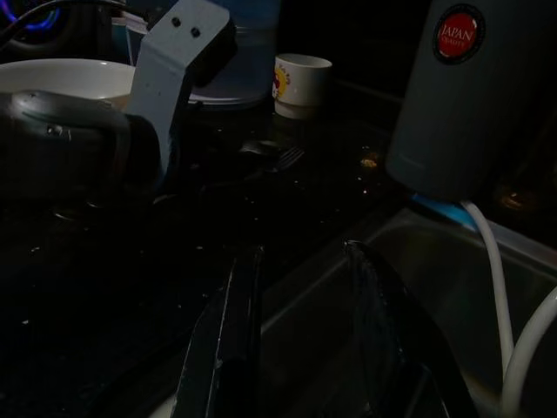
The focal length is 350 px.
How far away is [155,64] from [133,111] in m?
0.038

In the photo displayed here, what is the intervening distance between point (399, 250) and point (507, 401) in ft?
0.551

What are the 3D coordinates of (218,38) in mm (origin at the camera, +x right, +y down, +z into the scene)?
(-39, -106, 227)

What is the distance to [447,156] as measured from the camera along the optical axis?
1.188ft

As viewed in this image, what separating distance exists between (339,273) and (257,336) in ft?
0.869

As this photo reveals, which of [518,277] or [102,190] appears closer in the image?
[102,190]

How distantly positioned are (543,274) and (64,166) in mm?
435

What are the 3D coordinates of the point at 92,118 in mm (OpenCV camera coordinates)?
(-105, -47, 197)

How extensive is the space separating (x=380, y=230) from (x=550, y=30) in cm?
22.7

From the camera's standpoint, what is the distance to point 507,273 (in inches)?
14.65

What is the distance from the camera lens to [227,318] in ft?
0.248

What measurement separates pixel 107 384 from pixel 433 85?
35.8 cm

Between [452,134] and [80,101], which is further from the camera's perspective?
[452,134]

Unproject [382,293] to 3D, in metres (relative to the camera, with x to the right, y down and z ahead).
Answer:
(0.024, 0.021, 0.080)

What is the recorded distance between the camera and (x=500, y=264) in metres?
0.368

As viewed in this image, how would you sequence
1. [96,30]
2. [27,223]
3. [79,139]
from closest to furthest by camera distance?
1. [79,139]
2. [27,223]
3. [96,30]

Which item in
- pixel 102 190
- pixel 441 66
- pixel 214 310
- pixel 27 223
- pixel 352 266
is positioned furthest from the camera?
pixel 441 66

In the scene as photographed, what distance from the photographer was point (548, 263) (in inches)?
14.15

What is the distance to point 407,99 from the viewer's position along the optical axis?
0.383 m

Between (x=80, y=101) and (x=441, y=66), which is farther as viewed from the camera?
(x=441, y=66)

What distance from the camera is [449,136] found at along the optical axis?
13.83 inches

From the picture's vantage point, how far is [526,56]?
29.8 centimetres

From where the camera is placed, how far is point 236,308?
0.078 meters
